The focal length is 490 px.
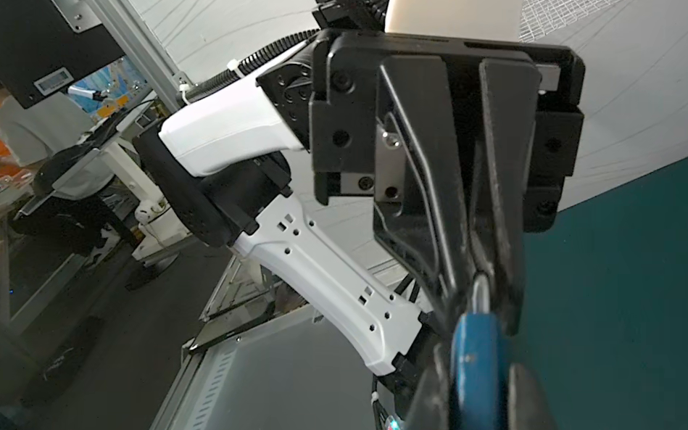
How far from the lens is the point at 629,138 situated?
0.704m

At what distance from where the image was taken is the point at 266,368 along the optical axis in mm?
907

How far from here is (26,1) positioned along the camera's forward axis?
0.792 metres

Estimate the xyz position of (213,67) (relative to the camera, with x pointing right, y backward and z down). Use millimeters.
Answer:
(-182, -775, -209)

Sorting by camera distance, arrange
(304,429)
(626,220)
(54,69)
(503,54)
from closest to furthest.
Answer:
(503,54) → (626,220) → (304,429) → (54,69)

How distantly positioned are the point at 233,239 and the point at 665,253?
52.1 cm

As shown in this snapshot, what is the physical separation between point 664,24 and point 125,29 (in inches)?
30.30

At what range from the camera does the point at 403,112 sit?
0.141 meters

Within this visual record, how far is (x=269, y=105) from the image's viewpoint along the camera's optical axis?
0.343m

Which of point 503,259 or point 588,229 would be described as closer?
point 503,259

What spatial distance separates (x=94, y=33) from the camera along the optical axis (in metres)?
0.864

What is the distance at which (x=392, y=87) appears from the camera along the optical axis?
147 mm

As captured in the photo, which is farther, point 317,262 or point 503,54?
point 317,262

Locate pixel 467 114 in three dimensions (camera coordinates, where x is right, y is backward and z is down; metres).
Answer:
(0.043, -0.164, -0.032)

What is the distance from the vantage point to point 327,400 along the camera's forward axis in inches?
30.48

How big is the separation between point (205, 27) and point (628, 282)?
0.668 metres

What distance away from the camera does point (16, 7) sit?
2.565 feet

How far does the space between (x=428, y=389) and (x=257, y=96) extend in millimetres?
285

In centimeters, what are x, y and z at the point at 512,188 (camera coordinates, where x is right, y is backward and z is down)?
(4.4, -12.4, -0.6)

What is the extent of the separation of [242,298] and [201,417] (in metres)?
0.236

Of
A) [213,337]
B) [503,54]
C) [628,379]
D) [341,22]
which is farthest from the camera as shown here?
[213,337]

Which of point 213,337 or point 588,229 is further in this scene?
point 213,337

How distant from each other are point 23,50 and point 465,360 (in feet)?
2.823
